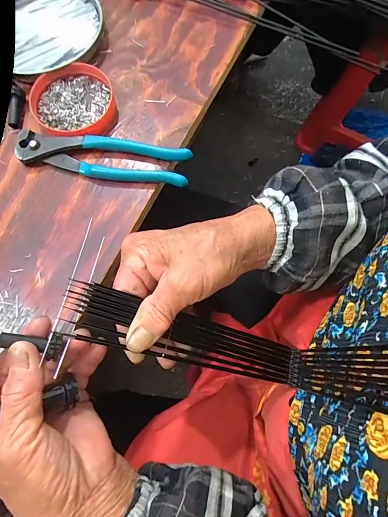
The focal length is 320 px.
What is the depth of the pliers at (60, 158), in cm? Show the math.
Edge pixels: (14, 155), (185, 176)
Real size across the view ≈ 16.3 cm
Apparent size = √((185 - 14)² + (176 - 155)²) = 172 px
Depth = focal length · real size / apparent size = 320 · 16.3 / 172 = 30.3 cm
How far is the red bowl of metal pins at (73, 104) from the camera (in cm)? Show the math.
Edge pixels: (28, 99), (116, 99)
Real size across the view ≈ 8.7 cm
Apparent size = 116 - 28 = 88 px
Depth = focal length · real size / apparent size = 320 · 8.7 / 88 = 31.6 cm
